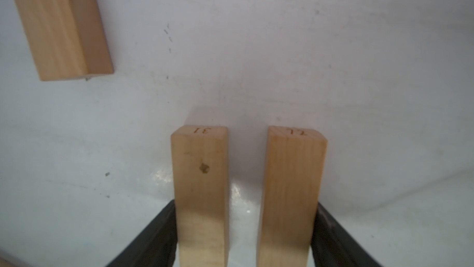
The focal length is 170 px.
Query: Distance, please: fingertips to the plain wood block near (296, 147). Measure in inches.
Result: Around 1.9 in, I'd say.
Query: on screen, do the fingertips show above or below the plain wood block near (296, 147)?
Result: The fingertips appear below the plain wood block near (296, 147) in the 2D image.
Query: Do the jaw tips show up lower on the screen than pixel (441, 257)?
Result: No.
